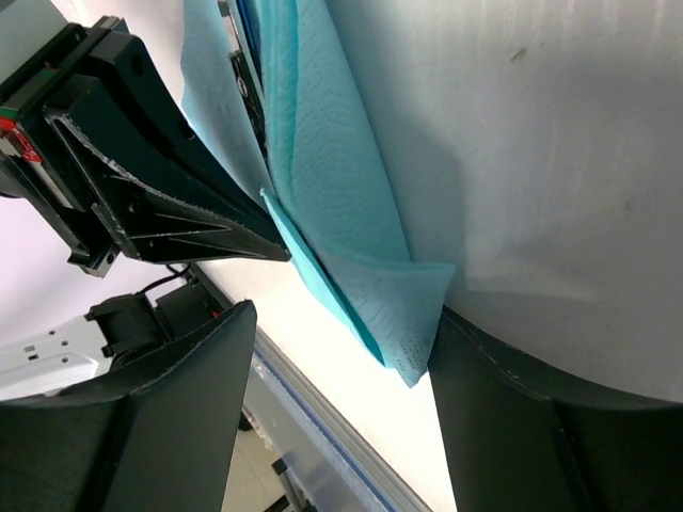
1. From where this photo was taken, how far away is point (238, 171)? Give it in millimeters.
240mm
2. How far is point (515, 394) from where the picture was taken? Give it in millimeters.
71mm
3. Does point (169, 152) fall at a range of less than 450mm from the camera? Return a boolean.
True
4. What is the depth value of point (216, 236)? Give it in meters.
0.22m
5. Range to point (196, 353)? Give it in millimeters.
94mm
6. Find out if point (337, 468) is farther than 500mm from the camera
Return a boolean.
False
